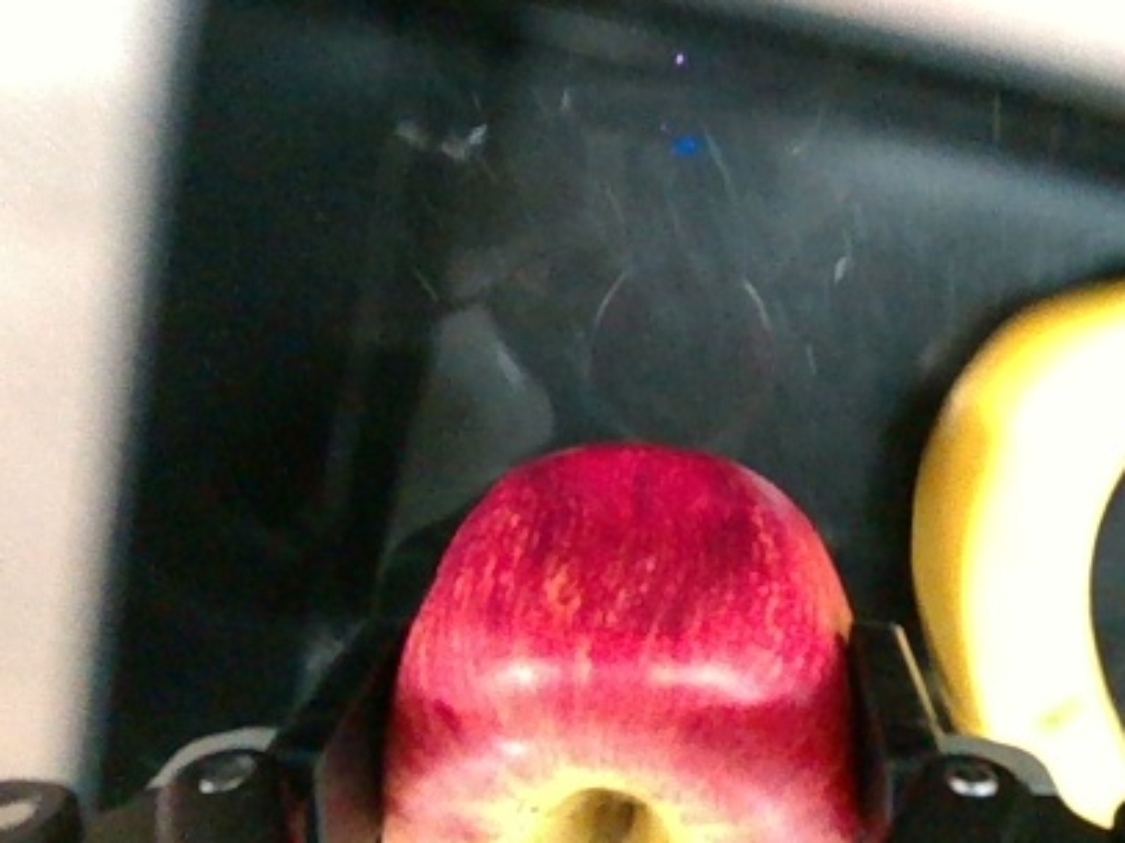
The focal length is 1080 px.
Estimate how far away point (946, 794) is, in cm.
11.1
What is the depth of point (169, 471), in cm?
18.9
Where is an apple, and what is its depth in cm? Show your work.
Pixel: (620, 758)
Endpoints: (393, 697), (849, 697)
Size in pixels = 849 - 393 = 456 px
Actual size ~ 5.8 cm
Depth = focal length * actual size / size in pixels = 1080 * 5.8 / 456 = 13.7 cm
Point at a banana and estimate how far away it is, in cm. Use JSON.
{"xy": [1046, 421], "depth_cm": 23.2}
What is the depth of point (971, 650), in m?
0.239
